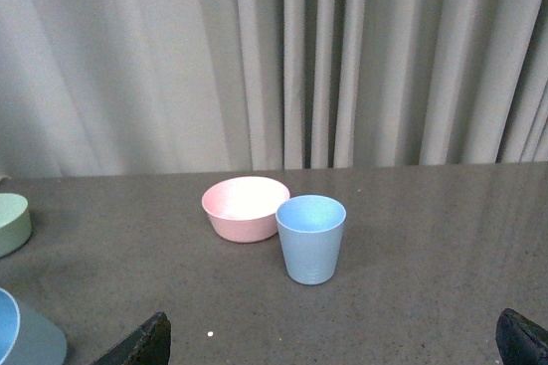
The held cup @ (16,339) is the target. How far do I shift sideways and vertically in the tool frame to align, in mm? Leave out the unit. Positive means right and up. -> [-224, -150]
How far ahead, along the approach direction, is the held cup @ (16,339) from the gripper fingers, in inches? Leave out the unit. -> 5.6
